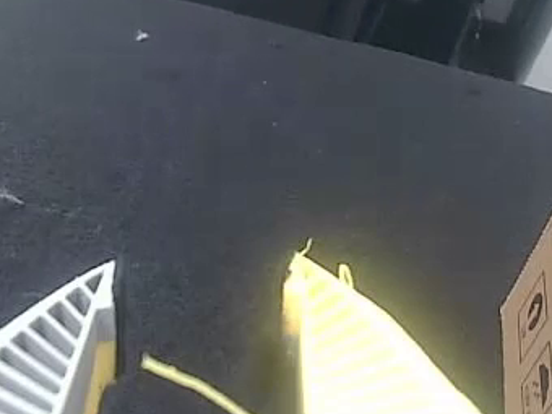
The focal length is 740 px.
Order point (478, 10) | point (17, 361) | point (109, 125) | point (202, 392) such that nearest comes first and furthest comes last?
point (17, 361), point (202, 392), point (109, 125), point (478, 10)

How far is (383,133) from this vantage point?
0.382m

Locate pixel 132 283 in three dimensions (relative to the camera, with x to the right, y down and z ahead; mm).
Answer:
(-53, 28, 272)

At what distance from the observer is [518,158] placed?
0.390 metres

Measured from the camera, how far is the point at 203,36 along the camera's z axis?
424mm

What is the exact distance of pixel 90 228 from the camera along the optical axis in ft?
0.949

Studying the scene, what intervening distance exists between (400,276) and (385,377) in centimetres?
20.5

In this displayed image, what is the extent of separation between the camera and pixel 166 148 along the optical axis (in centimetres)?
33.8

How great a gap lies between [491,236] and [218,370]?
147mm

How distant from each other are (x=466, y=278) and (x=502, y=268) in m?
0.019

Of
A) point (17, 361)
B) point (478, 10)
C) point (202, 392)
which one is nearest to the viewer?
point (17, 361)

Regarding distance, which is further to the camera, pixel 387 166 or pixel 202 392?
pixel 387 166

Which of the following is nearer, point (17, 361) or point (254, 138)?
point (17, 361)

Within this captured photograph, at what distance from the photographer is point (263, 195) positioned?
0.327 metres

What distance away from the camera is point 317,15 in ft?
2.346

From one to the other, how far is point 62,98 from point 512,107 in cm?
24.8

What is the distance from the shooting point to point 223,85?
1.276ft

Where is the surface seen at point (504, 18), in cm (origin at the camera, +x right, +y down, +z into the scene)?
(48.1, -40.0, 160.2)

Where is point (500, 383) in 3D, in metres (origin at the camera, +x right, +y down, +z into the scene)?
(0.078, 0.061, 0.275)

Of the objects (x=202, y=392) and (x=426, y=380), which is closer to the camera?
(x=426, y=380)

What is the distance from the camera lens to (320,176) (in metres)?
0.345

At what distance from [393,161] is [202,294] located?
0.442 ft
